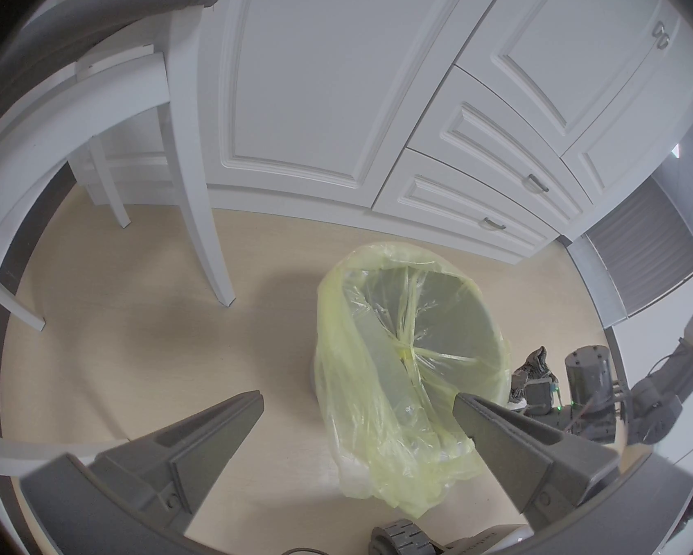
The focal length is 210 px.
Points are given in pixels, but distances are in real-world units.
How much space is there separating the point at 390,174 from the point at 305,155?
18.7cm

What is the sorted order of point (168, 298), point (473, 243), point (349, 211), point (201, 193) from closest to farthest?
point (201, 193) < point (168, 298) < point (349, 211) < point (473, 243)

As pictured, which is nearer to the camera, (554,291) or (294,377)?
(294,377)

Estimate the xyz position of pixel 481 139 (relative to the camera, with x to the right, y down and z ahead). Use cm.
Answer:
(27.6, -29.5, 35.0)

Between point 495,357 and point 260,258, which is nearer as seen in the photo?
point 495,357

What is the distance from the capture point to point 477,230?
607 mm

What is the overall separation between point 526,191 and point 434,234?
1.010ft

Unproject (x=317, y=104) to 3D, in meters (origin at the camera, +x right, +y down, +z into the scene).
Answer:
(-0.054, -0.298, 0.308)

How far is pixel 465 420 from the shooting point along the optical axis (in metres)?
0.075

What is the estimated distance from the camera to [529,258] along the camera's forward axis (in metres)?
0.975

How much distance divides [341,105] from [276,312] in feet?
1.308

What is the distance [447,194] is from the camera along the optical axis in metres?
0.490

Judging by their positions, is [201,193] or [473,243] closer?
[201,193]

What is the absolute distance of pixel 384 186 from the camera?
47.1 centimetres

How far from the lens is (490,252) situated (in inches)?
28.87

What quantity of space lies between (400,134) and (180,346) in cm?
56.6

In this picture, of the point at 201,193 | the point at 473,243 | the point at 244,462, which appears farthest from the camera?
the point at 473,243

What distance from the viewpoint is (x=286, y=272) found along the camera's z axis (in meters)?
0.459

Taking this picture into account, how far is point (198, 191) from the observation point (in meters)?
0.183

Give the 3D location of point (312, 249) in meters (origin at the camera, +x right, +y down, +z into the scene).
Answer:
(-0.083, -0.068, 0.515)

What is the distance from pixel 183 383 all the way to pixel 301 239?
39.7cm

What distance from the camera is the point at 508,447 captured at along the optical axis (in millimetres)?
46

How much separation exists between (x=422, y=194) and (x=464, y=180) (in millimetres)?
110
